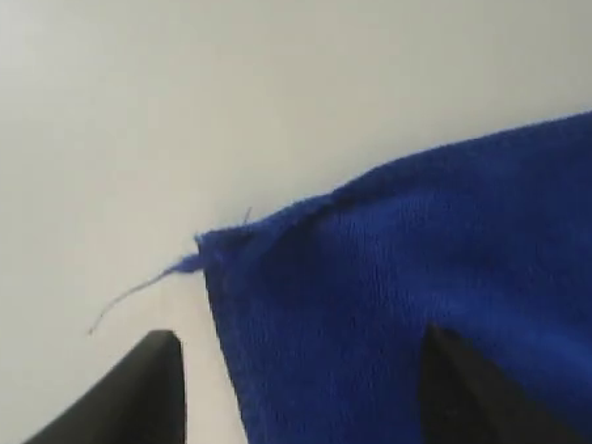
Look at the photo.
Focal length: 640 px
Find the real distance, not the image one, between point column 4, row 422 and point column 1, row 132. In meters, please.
The distance is about 0.097 meters.

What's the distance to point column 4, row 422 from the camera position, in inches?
8.4 inches.

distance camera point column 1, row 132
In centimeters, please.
The depth is 22.2 centimeters.

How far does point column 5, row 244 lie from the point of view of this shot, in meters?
I'd estimate 0.219 meters.

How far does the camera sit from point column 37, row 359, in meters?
I'd estimate 0.214 meters.

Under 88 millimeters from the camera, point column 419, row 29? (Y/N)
N

